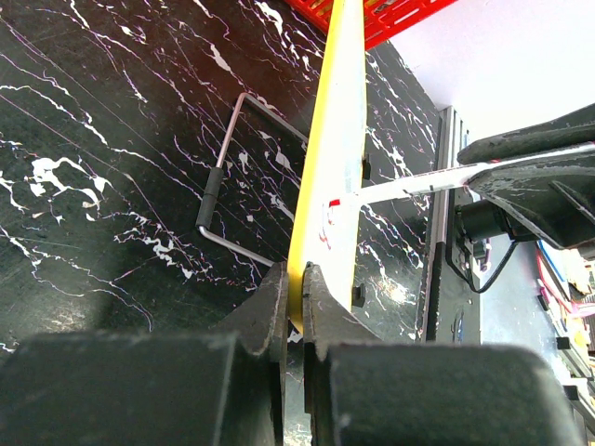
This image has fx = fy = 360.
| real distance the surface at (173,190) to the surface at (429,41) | 60.5 centimeters |
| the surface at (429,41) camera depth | 66.1 centimeters |
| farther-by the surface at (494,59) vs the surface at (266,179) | 34.8 centimeters |
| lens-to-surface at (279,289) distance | 11.4 centimeters |
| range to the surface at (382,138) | 51.5 centimeters |
